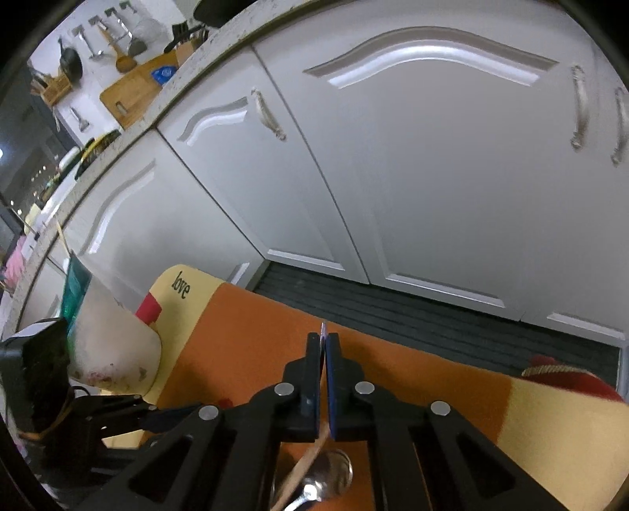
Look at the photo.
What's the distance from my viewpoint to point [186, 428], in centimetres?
Depth: 5.7 centimetres.

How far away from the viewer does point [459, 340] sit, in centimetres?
Roughly 54.4 centimetres.

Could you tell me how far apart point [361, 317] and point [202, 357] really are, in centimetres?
It's about 56.2 centimetres.

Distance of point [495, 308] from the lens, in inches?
Roughly 18.3 inches from the viewpoint.

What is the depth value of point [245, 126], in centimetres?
Around 38.5 centimetres.

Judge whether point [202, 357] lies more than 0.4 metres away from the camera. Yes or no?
No

